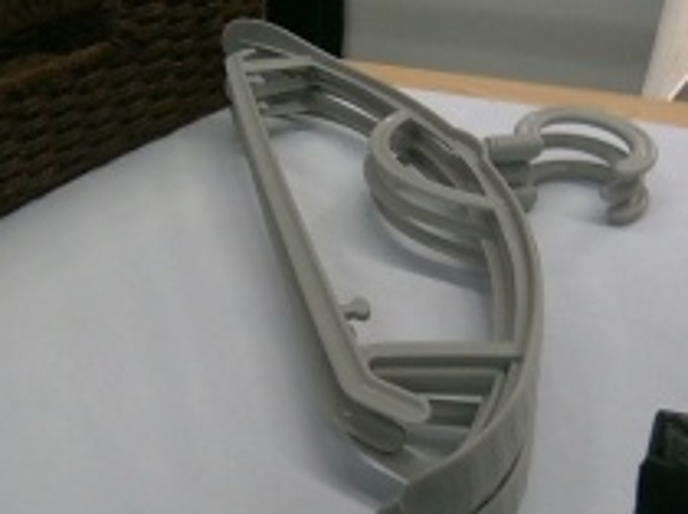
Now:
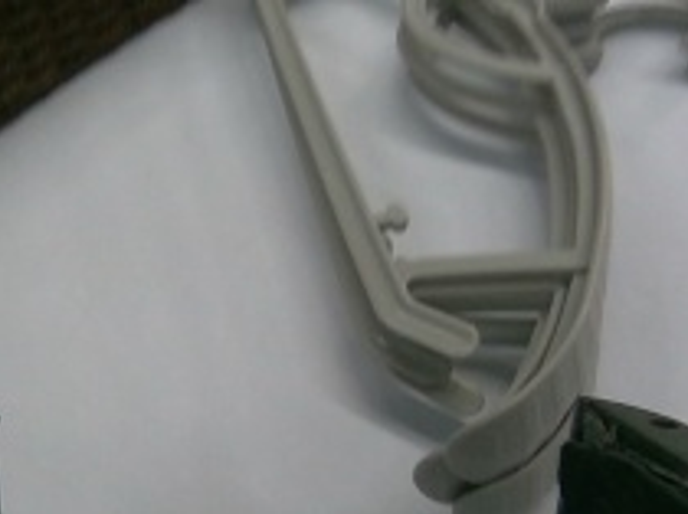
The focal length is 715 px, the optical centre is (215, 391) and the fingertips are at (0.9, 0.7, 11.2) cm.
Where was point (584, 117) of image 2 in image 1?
[520, 239]
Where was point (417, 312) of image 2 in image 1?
[378, 386]
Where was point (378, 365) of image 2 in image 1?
[340, 438]
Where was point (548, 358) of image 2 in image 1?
[492, 420]
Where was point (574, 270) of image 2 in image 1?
[512, 357]
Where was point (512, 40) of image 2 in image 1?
[462, 178]
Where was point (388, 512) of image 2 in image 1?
out of view
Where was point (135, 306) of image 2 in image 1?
[116, 377]
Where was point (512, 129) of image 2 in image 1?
[461, 249]
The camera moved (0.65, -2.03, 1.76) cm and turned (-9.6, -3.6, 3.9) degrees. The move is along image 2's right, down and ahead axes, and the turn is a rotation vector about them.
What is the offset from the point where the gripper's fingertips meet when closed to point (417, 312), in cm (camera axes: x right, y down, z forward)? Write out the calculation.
In image 1: (378, 386)
Lens distortion: small
Corrected for the turn = (378, 386) rotated by (9.6, 3.6, -3.9) degrees = (424, 251)
Shift in y = 251 - 312 = -61 px
Pixels from centre = 251 - 391 = -140 px
Depth = (focal length × move down - pixels from centre × move ahead) / shift = (715 × (-2.03) - (-140) × 1.76) / (-61) = (-1451.45 - (-246.4)) / (-61) = -1205.05 / (-61) = 19.8 cm
Right of the camera = (x - centre x) × depth / focal length = (417 - 215) × 19.8 / 715 = 5.6 cm
Down from the camera = (y - centre y) × depth / focal length = (312 - 391) × 19.8 / 715 = -2.2 cm
Offset = (right, down, depth) - fingertips = (5.6, -2.2, 19.8) - (0.9, 0.7, 11.2) = (4.7, -2.9, 8.6) cm
Would closing now pinch that exact spot? no
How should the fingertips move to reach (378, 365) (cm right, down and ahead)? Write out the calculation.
In image 1: (340, 438)
Lens distortion: small
Corrected for the turn = (340, 438) rotated by (9.6, 3.6, -3.9) degrees = (386, 307)
Shift in y = 307 - 365 = -58 px
Pixels from centre = 307 - 391 = -84 px
Depth = (focal length × move down - pixels from centre × move ahead) / shift = (715 × (-2.03) - (-84) × 1.76) / (-58) = (-1451.45 - (-147.84)) / (-58) = -1303.61 / (-58) = 22.5 cm
Right of the camera = (x - centre x) × depth / focal length = (378 - 215) × 22.5 / 715 = 5.1 cm
Down from the camera = (y - centre y) × depth / focal length = (365 - 391) × 22.5 / 715 = -0.8 cm
Offset = (right, down, depth) - fingertips = (5.1, -0.8, 22.5) - (0.9, 0.7, 11.2) = (4.2, -1.5, 11.3) cm
Would closing now pinch that exact spot? no
